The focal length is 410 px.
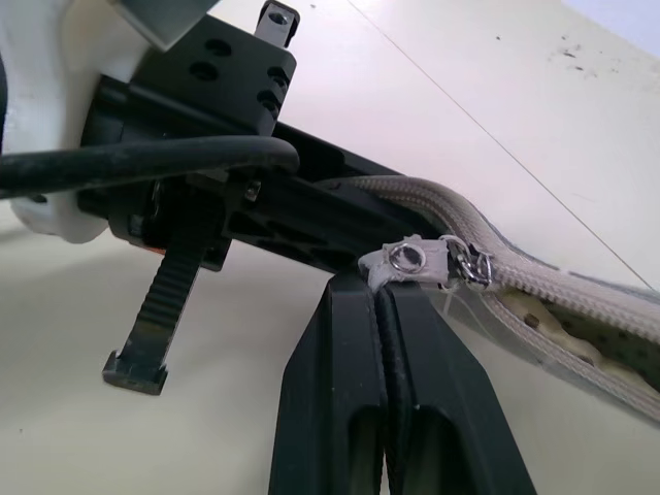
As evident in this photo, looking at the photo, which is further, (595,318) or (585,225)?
(585,225)

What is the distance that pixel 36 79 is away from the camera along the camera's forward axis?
72mm

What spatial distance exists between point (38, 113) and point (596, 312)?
4.71 inches

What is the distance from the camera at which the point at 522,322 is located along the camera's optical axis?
9.7 centimetres

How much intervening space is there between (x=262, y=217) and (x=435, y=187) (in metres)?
0.05

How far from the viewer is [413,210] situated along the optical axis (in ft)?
0.36

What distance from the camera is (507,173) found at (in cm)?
29.2

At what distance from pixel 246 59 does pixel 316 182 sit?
36 millimetres

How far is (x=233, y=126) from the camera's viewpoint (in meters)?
0.09

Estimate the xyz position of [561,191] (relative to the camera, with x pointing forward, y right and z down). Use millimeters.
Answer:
(288, 169, -39)

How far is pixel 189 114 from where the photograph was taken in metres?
0.08

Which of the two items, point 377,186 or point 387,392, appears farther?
point 377,186

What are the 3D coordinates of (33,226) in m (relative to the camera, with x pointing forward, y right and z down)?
(0.094, -0.068, -0.005)

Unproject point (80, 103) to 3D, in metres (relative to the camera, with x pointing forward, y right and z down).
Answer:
(0.079, -0.048, -0.028)

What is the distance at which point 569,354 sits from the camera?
9.4 cm

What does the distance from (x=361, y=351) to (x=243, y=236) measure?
55 mm

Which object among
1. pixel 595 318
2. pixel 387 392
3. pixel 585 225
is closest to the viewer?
pixel 387 392

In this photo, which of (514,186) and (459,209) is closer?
(459,209)

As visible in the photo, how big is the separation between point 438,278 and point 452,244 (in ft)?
0.04

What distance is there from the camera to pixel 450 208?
0.10m

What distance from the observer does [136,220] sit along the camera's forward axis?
95 mm

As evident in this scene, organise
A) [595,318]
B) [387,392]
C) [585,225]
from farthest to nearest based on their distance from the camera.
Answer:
[585,225]
[595,318]
[387,392]

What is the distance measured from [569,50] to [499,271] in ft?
1.58
